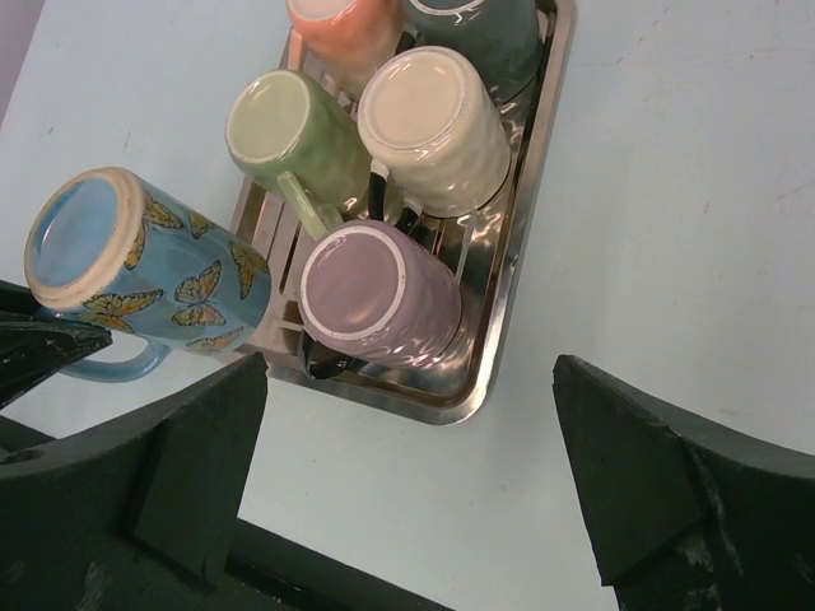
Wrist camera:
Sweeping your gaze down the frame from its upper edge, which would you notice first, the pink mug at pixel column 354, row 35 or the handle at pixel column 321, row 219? the pink mug
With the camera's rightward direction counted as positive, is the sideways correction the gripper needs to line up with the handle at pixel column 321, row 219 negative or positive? negative
